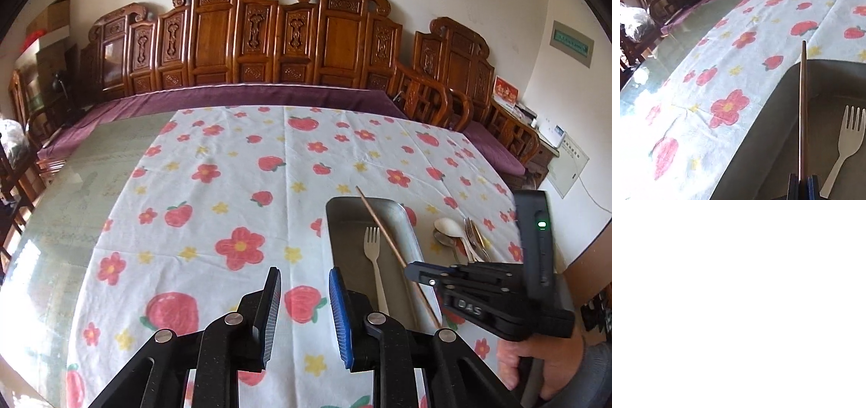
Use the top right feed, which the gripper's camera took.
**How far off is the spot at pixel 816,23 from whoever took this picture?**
approximately 36.7 centimetres

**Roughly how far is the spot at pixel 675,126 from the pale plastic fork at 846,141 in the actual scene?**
approximately 28.0 centimetres

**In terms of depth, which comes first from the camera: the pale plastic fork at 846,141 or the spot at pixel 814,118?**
the pale plastic fork at 846,141

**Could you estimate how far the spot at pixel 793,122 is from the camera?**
approximately 24.2 centimetres

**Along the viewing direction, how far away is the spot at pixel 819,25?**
approximately 35.8 centimetres

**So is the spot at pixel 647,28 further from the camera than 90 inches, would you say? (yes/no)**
no

